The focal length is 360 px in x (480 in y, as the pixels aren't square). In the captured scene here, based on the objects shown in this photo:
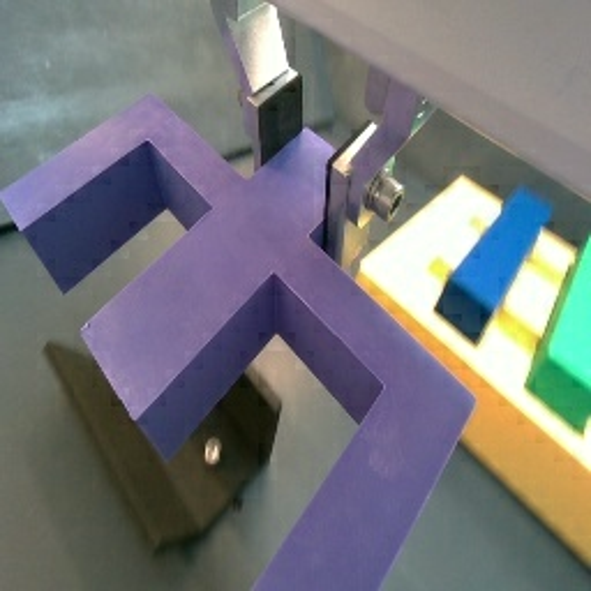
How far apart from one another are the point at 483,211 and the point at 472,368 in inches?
8.11

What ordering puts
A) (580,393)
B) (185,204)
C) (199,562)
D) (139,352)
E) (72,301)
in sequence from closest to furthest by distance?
1. (139,352)
2. (185,204)
3. (199,562)
4. (580,393)
5. (72,301)

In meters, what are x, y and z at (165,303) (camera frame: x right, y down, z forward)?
(-0.040, 0.002, 0.116)

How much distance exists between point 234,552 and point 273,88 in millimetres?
185

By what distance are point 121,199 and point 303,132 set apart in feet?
0.270

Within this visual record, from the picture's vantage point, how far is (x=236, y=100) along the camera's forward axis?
48.0cm

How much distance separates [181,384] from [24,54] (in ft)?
1.179

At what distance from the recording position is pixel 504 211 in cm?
34.8

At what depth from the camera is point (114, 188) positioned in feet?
0.496

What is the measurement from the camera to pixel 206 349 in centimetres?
11.1

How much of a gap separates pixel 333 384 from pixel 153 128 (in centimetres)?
11.2

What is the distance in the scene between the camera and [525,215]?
35.0cm

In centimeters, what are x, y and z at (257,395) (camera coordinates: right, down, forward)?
(-1.9, 4.5, 21.6)

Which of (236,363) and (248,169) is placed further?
(248,169)

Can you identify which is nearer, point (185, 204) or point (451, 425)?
point (451, 425)

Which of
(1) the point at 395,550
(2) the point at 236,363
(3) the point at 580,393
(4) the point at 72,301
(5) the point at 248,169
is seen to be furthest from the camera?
(5) the point at 248,169

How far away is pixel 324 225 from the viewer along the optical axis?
13.4 cm

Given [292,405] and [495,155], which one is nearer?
[292,405]

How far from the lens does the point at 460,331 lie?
0.886 feet

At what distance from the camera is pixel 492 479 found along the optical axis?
268 millimetres

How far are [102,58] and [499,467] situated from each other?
0.463 meters

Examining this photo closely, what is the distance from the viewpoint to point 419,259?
1.050 ft

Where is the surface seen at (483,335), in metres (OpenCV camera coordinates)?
(0.144, 0.023, 0.265)
